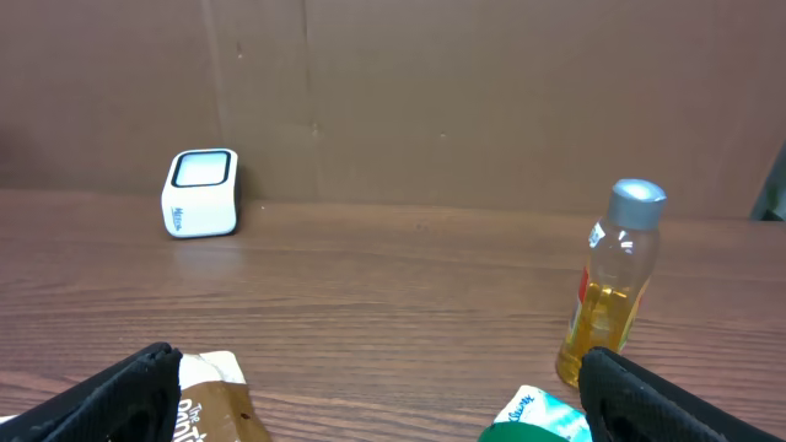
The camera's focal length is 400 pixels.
Question: fingers to the bottle at (623, 235) how far
Answer: 23.1 centimetres

